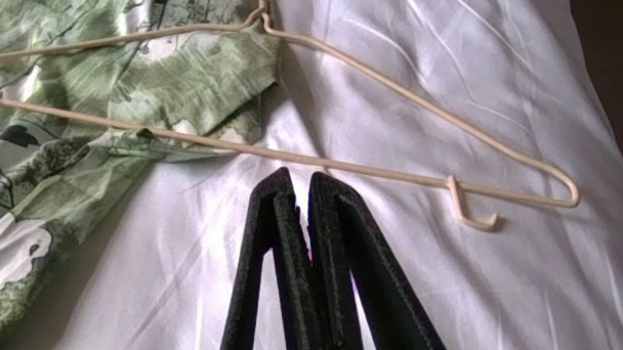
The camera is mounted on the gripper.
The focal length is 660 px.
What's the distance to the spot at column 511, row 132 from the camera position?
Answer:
0.408 metres
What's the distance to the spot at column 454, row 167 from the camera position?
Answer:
0.383 metres
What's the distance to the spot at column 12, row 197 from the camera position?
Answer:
0.339 metres
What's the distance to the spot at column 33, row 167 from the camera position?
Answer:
0.353 metres
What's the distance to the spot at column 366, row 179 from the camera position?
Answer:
0.369 metres
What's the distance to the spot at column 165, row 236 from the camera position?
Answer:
0.343 metres
